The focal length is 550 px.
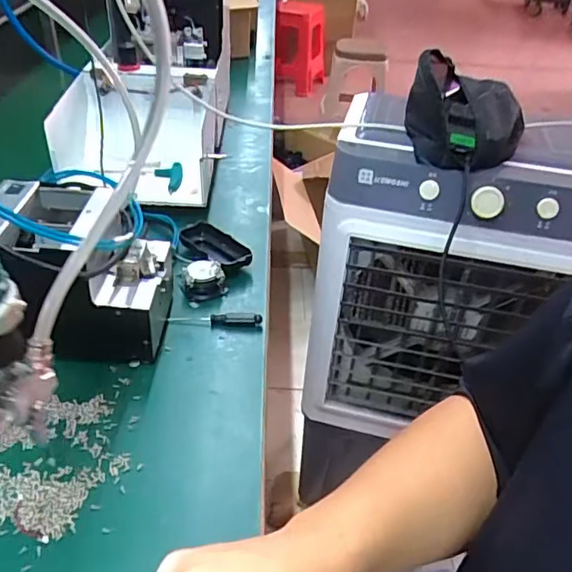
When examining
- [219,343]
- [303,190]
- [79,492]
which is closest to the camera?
[79,492]

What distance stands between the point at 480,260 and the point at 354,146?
23.0 cm

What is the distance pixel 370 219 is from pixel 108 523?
48.2cm

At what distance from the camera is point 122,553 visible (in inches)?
17.47

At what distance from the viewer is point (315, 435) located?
1.019 meters

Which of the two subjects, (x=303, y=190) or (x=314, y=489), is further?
(x=303, y=190)

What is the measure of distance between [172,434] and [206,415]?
0.125 ft

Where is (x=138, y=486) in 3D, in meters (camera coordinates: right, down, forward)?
(-0.130, 0.176, 0.482)

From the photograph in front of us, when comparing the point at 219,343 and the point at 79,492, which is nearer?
the point at 79,492

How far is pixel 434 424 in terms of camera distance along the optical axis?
0.424 m

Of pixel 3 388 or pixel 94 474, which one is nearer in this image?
pixel 3 388

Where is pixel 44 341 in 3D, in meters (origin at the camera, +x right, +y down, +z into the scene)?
(-0.150, 0.034, 0.340)

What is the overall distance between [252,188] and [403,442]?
60.1 cm

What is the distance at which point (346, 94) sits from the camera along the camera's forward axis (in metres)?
2.791

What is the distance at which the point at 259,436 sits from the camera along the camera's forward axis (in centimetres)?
53.9

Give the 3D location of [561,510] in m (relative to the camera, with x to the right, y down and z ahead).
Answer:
(0.133, 0.108, 0.264)

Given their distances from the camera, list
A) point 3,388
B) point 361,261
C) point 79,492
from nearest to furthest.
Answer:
1. point 3,388
2. point 79,492
3. point 361,261

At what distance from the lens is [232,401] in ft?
1.848

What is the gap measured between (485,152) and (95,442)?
555 millimetres

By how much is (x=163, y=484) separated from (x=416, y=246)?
0.453 m

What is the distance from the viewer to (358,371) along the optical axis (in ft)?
3.060

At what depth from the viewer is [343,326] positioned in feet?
2.849

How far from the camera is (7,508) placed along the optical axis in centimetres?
45.4
